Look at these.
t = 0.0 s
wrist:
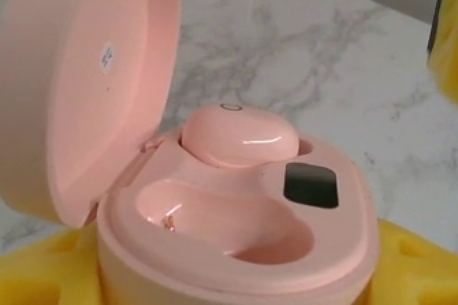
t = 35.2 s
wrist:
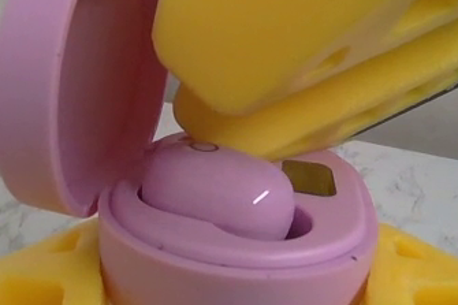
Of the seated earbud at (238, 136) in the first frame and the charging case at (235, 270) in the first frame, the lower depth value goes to the charging case.
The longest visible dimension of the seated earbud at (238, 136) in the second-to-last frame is 0.8 inches.
